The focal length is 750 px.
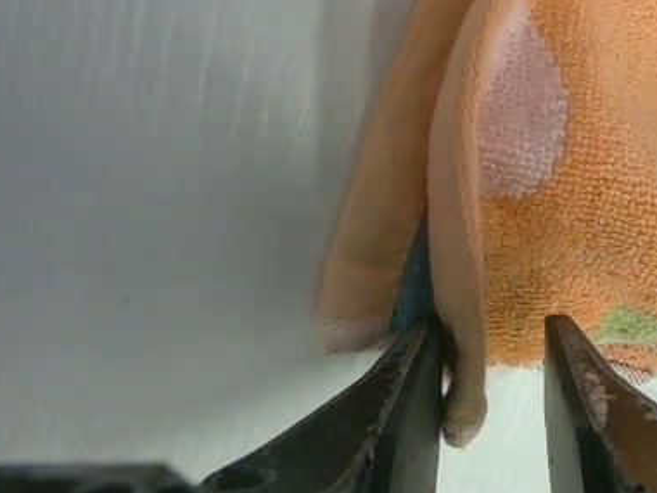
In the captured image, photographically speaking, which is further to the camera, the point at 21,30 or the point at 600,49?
the point at 600,49

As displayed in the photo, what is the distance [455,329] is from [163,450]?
54mm

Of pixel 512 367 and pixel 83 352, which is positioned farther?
pixel 512 367

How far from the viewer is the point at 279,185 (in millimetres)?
125

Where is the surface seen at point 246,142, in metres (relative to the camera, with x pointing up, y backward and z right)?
(0.016, -0.120, -0.012)

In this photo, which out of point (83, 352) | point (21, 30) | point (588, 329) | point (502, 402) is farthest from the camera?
point (502, 402)

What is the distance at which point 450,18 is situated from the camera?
0.12m

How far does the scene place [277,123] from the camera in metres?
0.12

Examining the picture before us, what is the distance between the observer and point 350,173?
130mm

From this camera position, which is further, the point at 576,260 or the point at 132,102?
the point at 576,260

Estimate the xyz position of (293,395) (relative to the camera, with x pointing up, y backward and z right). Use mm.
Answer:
(-27, -144, -6)

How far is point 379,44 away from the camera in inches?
4.82

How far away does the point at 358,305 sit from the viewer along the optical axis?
13.9 centimetres

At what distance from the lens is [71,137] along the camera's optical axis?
0.11 metres

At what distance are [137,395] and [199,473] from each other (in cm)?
2.1

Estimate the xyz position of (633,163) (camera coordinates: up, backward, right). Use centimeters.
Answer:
(1.6, -13.8, 5.9)

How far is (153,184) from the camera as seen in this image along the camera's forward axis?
0.383ft

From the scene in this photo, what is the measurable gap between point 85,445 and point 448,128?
0.254ft

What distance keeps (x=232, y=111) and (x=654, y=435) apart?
75 mm

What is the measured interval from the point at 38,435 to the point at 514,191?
0.09 m

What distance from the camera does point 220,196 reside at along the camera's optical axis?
0.399 ft

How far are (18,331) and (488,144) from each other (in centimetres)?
7.9

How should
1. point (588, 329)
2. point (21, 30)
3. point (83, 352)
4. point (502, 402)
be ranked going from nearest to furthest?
point (21, 30)
point (83, 352)
point (588, 329)
point (502, 402)
